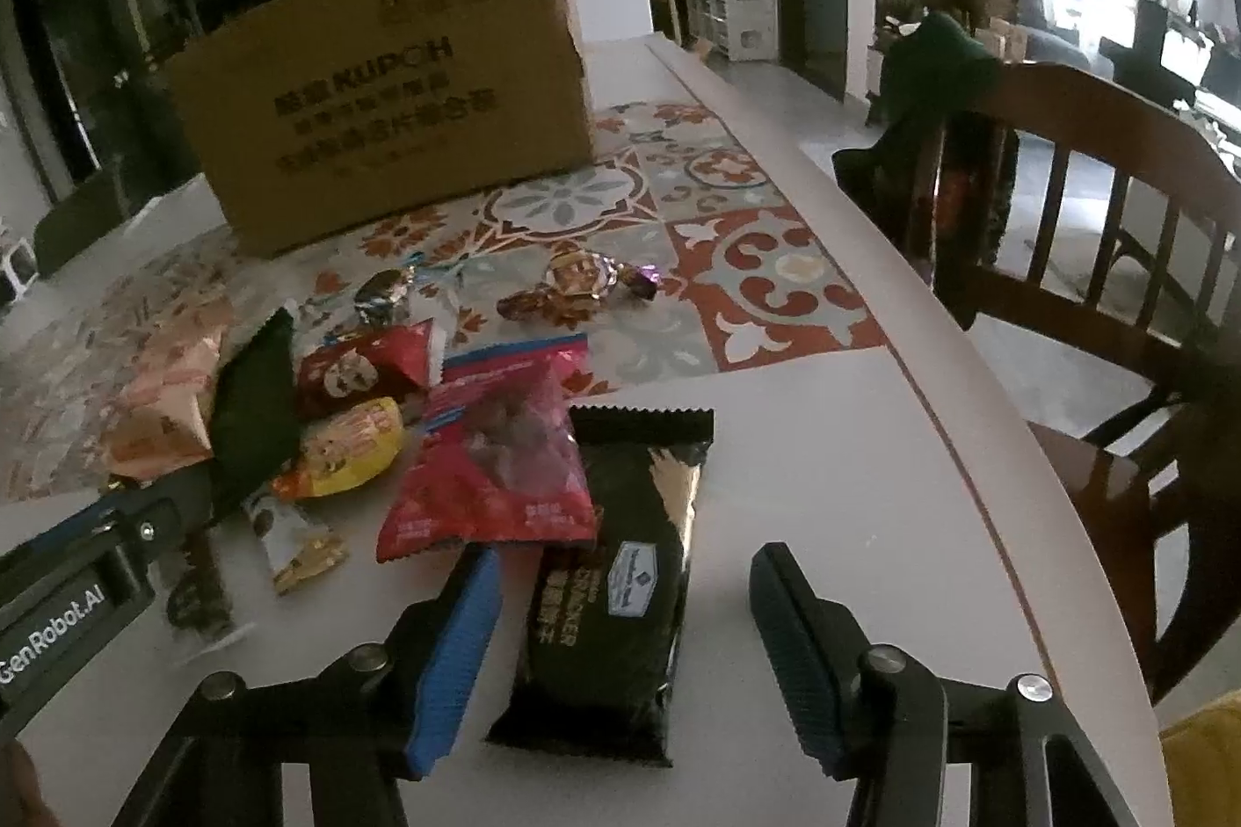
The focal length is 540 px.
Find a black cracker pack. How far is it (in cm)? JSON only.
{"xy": [619, 576], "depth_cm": 11.9}
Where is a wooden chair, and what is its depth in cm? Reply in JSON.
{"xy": [1068, 307], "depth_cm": 31.8}
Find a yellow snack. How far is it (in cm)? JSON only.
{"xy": [346, 453], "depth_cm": 14.4}
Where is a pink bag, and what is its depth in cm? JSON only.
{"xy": [496, 461], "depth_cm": 13.4}
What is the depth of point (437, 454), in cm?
13.7
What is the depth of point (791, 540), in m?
0.13
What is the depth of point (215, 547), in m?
0.15
